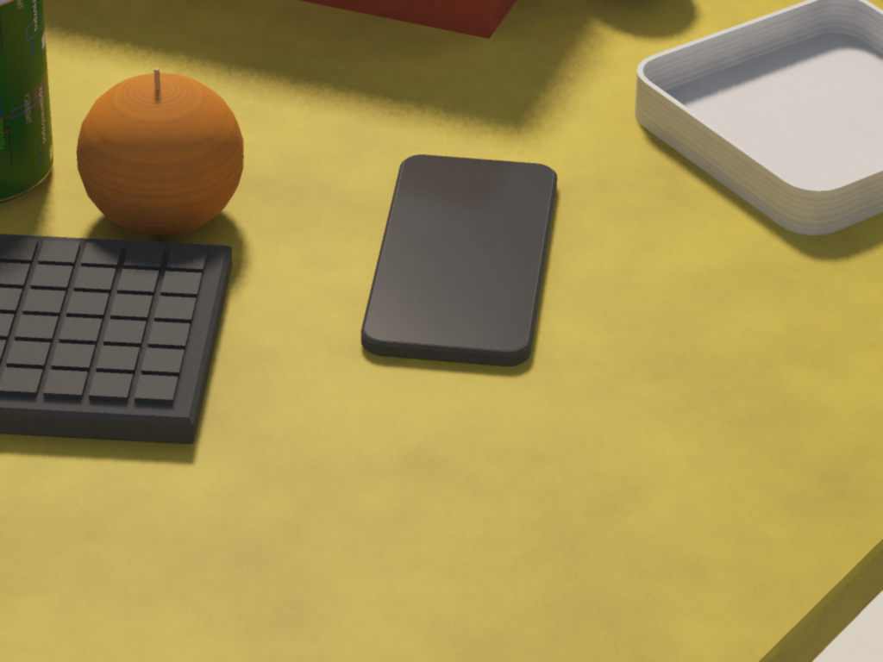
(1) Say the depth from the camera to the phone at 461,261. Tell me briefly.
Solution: 4ft.
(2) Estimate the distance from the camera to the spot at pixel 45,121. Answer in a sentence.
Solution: The camera is 4ft from the spot at pixel 45,121.
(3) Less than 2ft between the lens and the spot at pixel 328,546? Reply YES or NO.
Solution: NO
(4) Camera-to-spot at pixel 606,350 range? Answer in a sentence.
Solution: It's about 4ft away.
